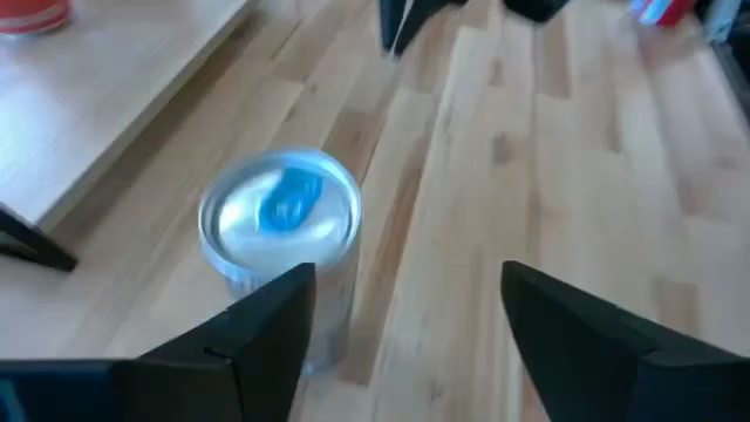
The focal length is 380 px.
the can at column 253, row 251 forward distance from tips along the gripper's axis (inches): 0.4
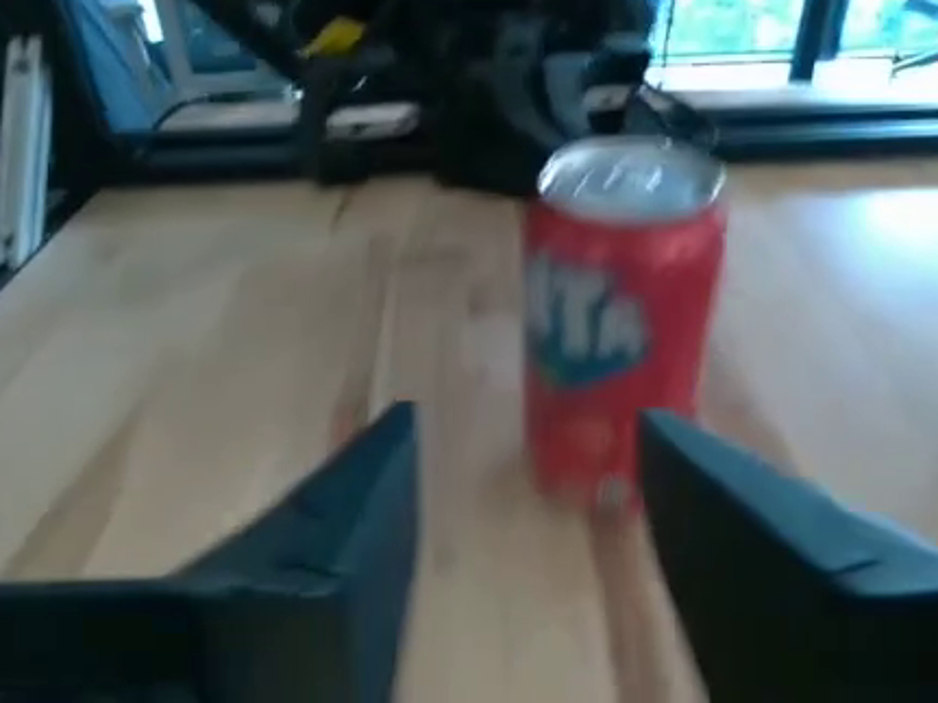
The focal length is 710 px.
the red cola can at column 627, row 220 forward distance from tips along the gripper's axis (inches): 3.9
